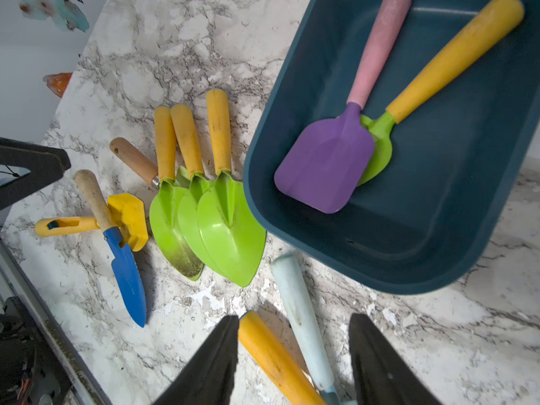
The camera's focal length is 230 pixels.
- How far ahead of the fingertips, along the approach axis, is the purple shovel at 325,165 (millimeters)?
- About 132 mm.
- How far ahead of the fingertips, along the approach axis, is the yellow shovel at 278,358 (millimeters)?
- About 52 mm.
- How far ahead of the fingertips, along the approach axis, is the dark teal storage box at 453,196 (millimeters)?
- About 99 mm.
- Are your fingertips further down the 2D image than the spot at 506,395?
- No.
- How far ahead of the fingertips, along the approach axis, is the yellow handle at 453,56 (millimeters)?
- About 134 mm.
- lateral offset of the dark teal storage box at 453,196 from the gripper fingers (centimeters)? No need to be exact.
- Right: 13 cm.
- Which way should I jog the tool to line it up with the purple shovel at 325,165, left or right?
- Right.
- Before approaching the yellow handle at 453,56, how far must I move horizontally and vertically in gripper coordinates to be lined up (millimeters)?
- Right: 121 mm, up: 102 mm.
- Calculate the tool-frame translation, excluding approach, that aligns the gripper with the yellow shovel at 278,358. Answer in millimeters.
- Left: 9 mm, down: 105 mm.
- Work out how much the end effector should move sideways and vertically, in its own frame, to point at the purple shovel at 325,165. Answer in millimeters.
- Right: 32 mm, up: 24 mm.
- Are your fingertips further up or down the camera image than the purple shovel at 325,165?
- Down.
